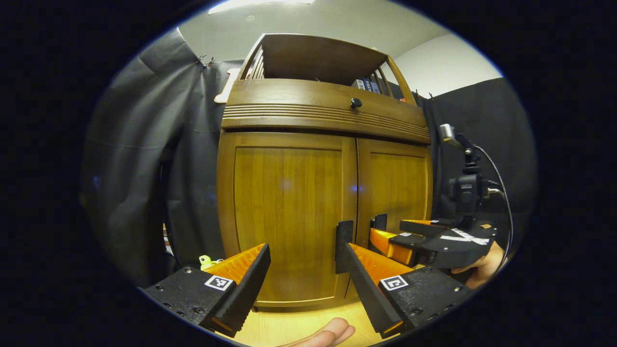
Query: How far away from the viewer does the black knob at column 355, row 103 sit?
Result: 11.4 inches
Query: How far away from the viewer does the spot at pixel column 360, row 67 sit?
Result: 21.7 inches
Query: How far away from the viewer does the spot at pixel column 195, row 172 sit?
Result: 22.5 inches
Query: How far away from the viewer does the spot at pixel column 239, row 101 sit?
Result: 10.3 inches
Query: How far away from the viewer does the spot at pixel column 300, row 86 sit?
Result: 11.5 inches
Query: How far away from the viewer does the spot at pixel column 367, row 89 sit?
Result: 21.9 inches
